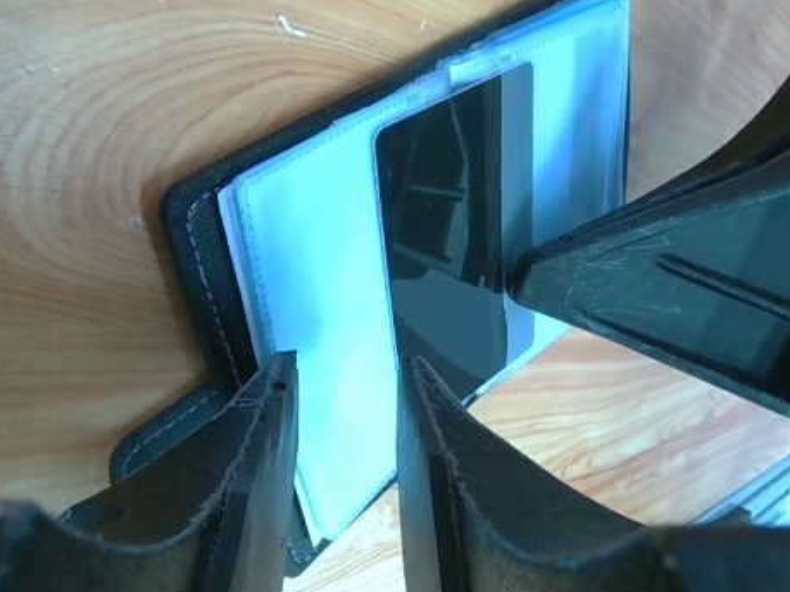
How should I move, left or right, to get my gripper in line with the card holder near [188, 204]? Left
